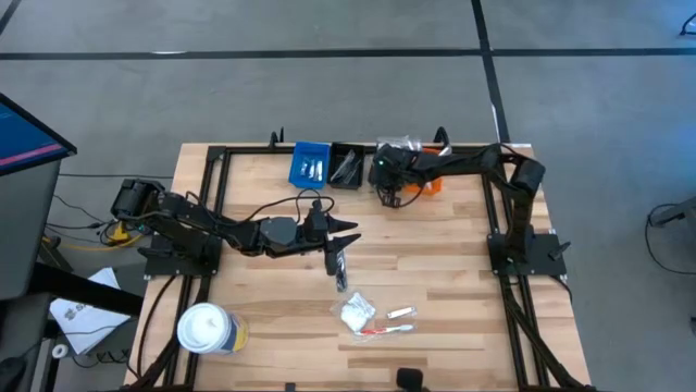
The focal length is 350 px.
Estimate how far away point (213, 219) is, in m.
0.72
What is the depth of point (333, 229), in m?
0.84
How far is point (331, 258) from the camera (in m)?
0.75
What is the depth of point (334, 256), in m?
0.76
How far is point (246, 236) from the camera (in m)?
0.76
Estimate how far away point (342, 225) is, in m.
0.83
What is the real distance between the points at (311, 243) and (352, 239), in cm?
10.2
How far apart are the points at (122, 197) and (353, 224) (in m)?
0.48
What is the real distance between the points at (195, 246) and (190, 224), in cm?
20.7
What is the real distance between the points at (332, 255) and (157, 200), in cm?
39.0
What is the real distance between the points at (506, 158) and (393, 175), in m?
0.32
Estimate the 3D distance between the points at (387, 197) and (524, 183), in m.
0.41
